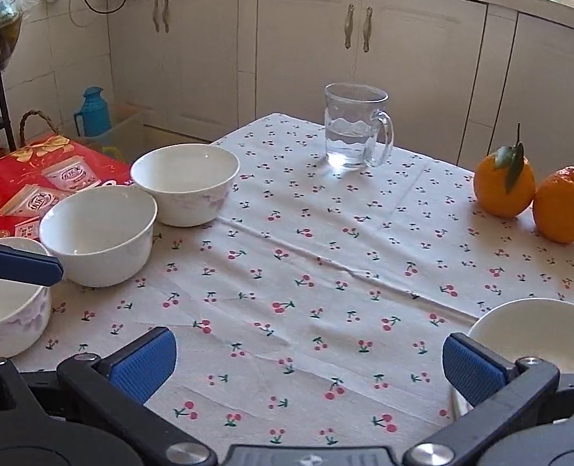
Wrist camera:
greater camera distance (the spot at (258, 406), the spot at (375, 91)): the spot at (375, 91)
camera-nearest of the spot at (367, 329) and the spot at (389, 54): the spot at (367, 329)
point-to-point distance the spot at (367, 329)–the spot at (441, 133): 40 inches
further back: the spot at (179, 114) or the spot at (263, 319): the spot at (179, 114)
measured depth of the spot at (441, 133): 46 inches
